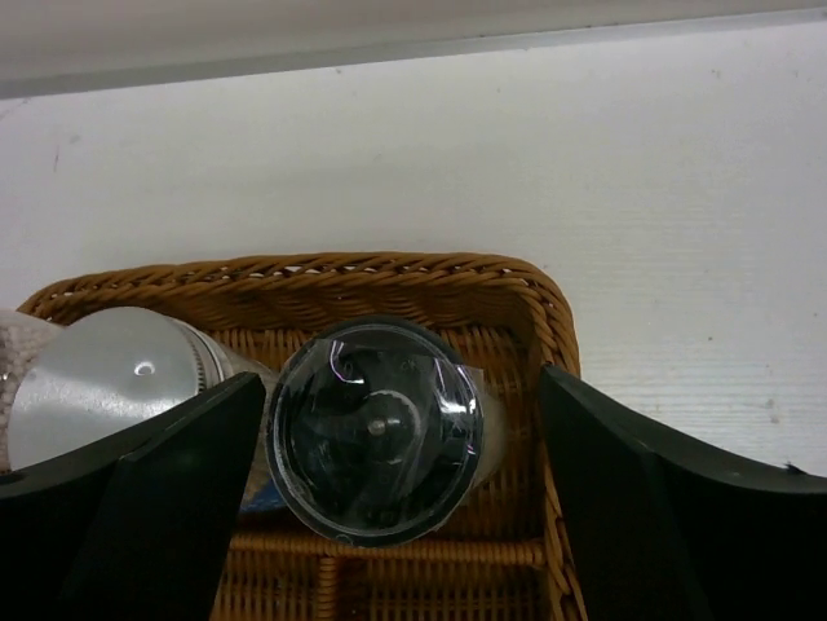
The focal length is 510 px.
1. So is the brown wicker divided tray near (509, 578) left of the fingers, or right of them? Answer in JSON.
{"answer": "right"}
